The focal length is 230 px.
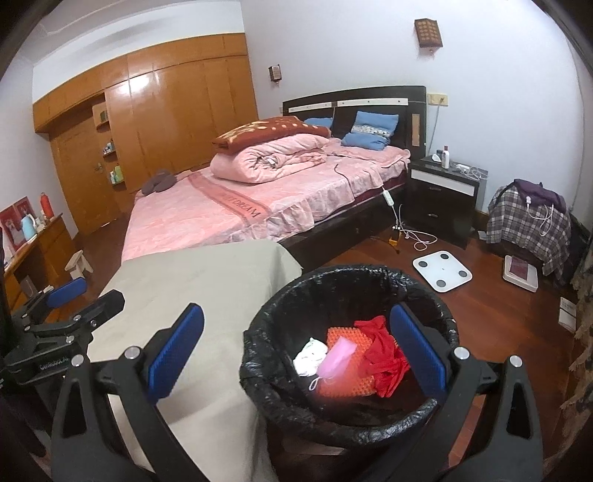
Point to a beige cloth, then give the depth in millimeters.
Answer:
(208,282), 504 millimeters

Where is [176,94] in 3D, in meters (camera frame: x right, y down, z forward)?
(-1.741, -2.127, 2.386)

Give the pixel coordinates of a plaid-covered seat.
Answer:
(526, 219)

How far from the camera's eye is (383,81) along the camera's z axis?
143.7cm

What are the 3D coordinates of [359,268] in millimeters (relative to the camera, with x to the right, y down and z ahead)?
(121, 50, 436)

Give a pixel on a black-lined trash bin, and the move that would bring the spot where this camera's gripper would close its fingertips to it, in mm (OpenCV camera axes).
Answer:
(259, 375), offset (-54, 148, 146)

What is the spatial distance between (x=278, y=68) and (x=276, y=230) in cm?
258.7

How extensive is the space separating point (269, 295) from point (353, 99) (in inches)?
78.31

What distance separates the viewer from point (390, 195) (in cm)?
137.6

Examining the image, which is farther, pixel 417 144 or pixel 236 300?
pixel 417 144

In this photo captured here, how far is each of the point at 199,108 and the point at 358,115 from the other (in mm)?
2394

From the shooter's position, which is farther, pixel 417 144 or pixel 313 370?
pixel 417 144

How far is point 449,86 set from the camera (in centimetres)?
103.5

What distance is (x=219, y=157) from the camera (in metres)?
1.427

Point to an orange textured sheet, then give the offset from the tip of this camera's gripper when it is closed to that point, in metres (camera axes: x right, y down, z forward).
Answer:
(345, 386), offset (0.081, 0.213, 0.204)

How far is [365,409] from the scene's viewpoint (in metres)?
0.270

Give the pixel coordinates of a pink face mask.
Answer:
(339, 354)

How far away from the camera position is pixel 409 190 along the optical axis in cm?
137.7

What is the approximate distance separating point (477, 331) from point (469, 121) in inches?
52.17

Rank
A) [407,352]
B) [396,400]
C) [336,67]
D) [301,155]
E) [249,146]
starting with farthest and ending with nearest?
[336,67]
[301,155]
[249,146]
[396,400]
[407,352]

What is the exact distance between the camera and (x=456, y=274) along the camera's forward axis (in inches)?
39.57

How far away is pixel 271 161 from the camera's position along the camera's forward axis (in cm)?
127.4

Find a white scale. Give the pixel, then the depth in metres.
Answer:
[443, 271], 1.052 metres
